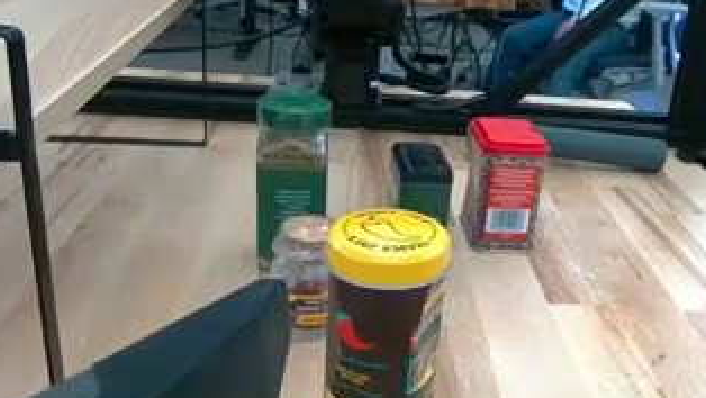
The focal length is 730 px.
Input: Trimming the image upward from its lower edge, which of the green-lidded jar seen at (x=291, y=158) or the lid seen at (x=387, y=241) is the first to be trimmed off?
Options: the lid | the green-lidded jar
Output: the lid
Input: Adding atmospheric haze in post, where far objects fade toward gray, which of the green-lidded jar or the lid would keep more of its original color?
Options: the green-lidded jar | the lid
Output: the lid
